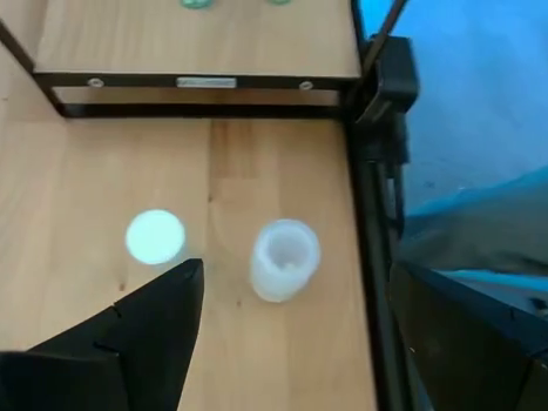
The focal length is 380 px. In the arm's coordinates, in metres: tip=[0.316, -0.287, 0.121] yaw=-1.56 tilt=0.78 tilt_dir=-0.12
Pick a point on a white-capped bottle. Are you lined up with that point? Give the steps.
White-capped bottle: at (155, 236)
Where the gripper would land if it went straight down: (254, 334)
Error right in the picture ≈ -0.053 m
Error up in the picture ≈ 0.036 m
Picture right, in the arm's axes = (cos(yaw), sin(yaw)) = (cos(-1.56), sin(-1.56)) = (0.011, -1.000)
Picture up, in the arm's axes = (-sin(yaw), cos(yaw)) = (1.000, 0.011)
Move = error right × picture right + error up × picture up = -0.053 × (0.011, -1.000) + 0.036 × (1.000, 0.011) = (0.035, 0.053) m
Goal = tip + move = (0.316, -0.287) + (0.035, 0.053) = (0.351, -0.234) m
Length of the move = √(0.035² + 0.053²) = 0.064 m
Lined up (within 0.02 m)? 0.064 ≥ 0.02, so no
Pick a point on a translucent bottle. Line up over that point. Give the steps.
Translucent bottle: at (285, 258)
Where the gripper would land if it went straight down: (254, 334)
Error right in the picture ≈ 0.008 m
Error up in the picture ≈ 0.027 m
Picture right, in the arm's axes = (cos(yaw), sin(yaw)) = (cos(-1.56), sin(-1.56)) = (0.011, -1.000)
Picture up, in the arm's axes = (-sin(yaw), cos(yaw)) = (1.000, 0.011)
Move = error right × picture right + error up × picture up = 0.008 × (0.011, -1.000) + 0.027 × (1.000, 0.011) = (0.027, -0.008) m
Goal = tip + move = (0.316, -0.287) + (0.027, -0.008) = (0.343, -0.295) m
Length of the move = √(0.027² + (-0.008)²) = 0.028 m
Lined up before the move (within 0.02 m)? 0.028 ≥ 0.02, so no
